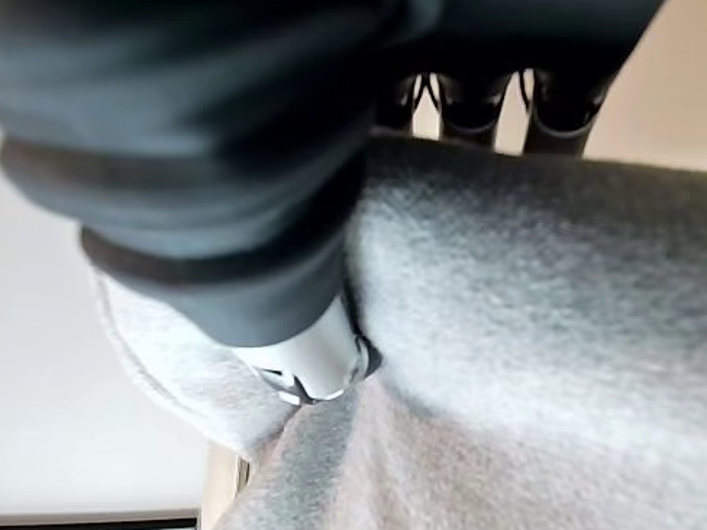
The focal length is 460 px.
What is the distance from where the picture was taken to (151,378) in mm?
110

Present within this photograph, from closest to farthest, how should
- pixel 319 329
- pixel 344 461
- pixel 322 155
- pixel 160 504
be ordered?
pixel 322 155 < pixel 319 329 < pixel 344 461 < pixel 160 504

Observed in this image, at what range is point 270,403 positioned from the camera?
0.392ft

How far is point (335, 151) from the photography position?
0.07m

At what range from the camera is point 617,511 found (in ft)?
0.25

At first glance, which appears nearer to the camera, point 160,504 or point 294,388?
point 294,388

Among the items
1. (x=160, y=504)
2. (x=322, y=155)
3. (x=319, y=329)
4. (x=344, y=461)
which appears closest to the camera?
(x=322, y=155)

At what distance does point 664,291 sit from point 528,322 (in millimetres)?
20

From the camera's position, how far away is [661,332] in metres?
0.07

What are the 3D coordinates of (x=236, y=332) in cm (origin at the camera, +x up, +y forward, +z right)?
(-1.2, 8.1, -2.1)

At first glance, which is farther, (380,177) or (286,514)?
(286,514)

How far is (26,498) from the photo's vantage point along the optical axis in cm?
87.1

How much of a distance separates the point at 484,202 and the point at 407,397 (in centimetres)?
5.0

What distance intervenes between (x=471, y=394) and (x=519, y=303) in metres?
0.03

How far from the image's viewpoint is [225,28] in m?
0.05

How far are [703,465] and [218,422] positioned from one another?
4.17 inches

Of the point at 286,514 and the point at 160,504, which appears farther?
the point at 160,504

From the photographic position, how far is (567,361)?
74 millimetres

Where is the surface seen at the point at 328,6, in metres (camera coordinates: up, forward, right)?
(0.029, 0.056, -0.003)

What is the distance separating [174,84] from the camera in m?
0.05

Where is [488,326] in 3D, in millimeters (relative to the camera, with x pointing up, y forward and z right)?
(-11, 80, 24)

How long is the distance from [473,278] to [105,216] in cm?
5.6
